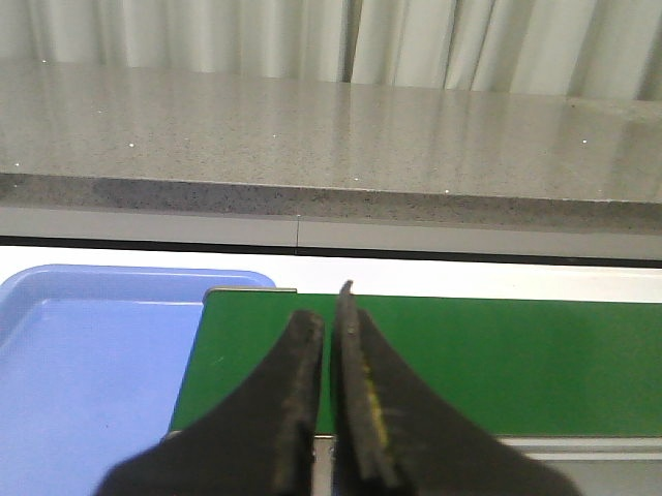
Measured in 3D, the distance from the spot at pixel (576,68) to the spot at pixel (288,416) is 130 cm.
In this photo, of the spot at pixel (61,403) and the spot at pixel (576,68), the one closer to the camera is the spot at pixel (61,403).
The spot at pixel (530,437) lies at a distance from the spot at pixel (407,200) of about 33 cm.
